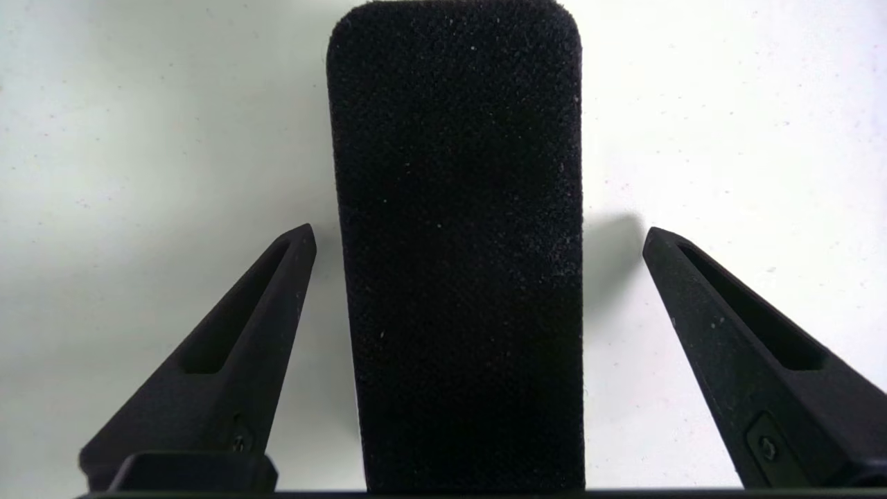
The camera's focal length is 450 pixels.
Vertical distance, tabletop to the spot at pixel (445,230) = 0.03 m
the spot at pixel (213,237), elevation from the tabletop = 0.00 m
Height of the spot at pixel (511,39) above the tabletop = 0.03 m
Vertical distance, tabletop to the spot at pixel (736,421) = 0.05 m
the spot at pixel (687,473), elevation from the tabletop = 0.00 m
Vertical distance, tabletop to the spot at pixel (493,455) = 0.03 m
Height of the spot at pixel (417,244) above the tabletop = 0.03 m
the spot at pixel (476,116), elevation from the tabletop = 0.03 m
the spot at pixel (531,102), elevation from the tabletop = 0.03 m
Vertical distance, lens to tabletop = 0.13 m
